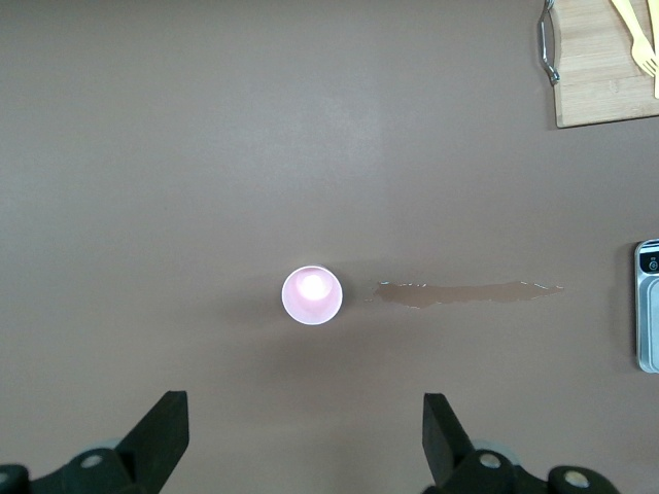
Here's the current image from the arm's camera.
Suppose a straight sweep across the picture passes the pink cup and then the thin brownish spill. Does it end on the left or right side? Right
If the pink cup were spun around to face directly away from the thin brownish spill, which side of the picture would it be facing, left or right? Left
